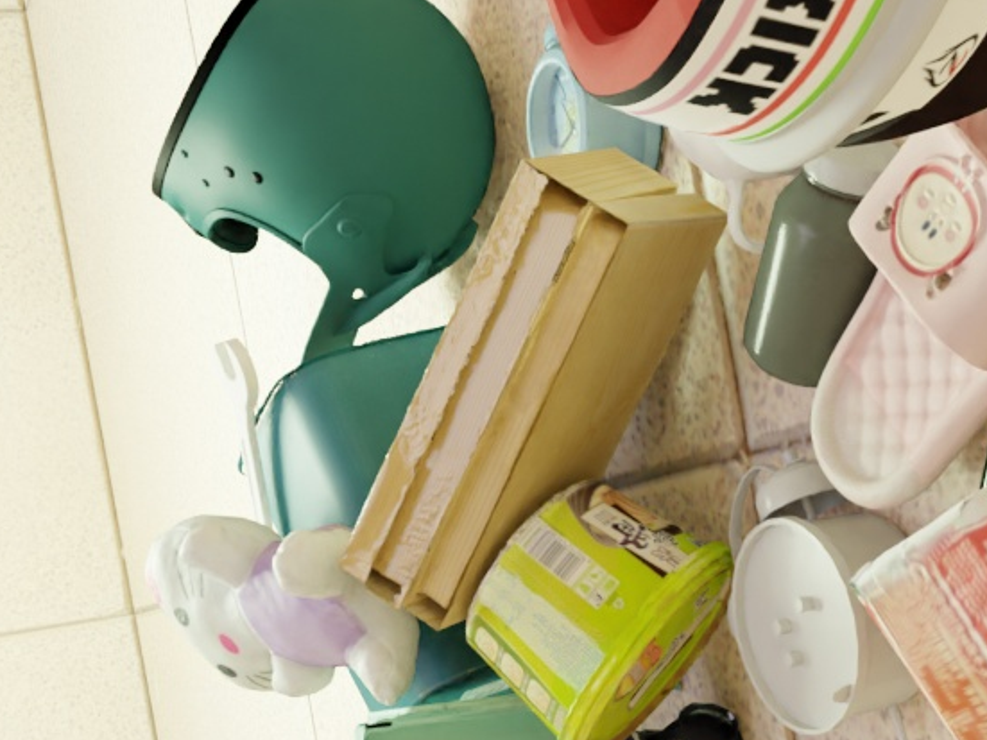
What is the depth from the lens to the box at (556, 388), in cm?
88.5
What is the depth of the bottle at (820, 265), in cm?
74.9
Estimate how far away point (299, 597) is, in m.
0.95
